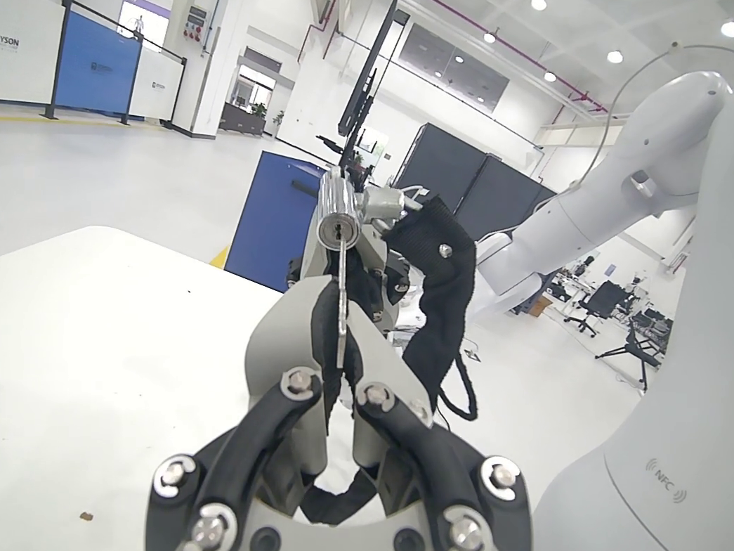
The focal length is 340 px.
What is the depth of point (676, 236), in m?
5.145
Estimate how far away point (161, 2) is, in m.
4.449
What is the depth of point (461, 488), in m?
0.067
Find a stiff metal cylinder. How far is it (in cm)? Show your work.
Location: (337, 205)
Endpoints: (317, 208), (357, 209)
Apparent size = sqrt((357 - 317)^2 + (209 - 208)^2) = 40 px
True size: about 1.8 cm
Depth = focal length * true size / apparent size = 340 * 1.8 / 40 = 15.3 cm
